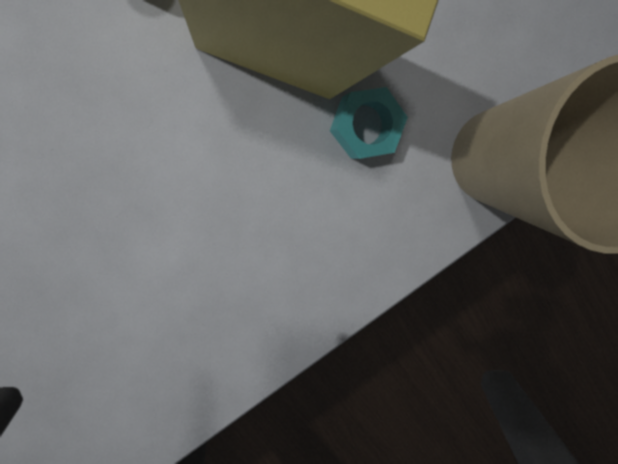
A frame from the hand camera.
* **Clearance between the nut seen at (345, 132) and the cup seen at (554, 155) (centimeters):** 4.1
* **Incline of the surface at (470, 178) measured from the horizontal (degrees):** 83
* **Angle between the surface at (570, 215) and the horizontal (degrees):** 82
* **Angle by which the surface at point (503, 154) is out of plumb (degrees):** 7
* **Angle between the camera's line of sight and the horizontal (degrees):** 76
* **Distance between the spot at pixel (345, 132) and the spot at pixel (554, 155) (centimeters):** 14.1
